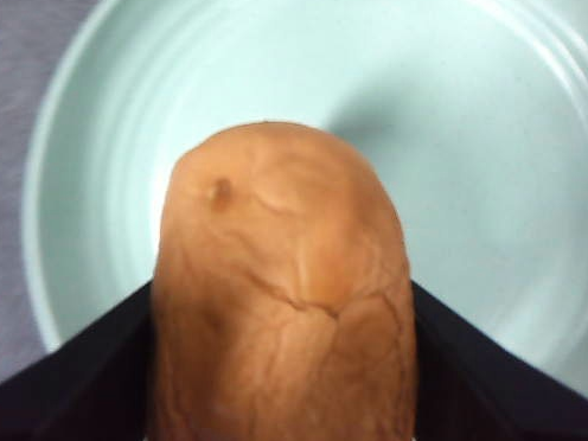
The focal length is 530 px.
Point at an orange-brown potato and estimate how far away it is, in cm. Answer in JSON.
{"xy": [282, 299], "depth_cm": 8.0}
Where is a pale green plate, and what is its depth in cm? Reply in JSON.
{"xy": [419, 19], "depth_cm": 17.6}
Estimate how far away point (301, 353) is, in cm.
7.8
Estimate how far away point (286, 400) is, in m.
0.077
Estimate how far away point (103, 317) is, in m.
0.090
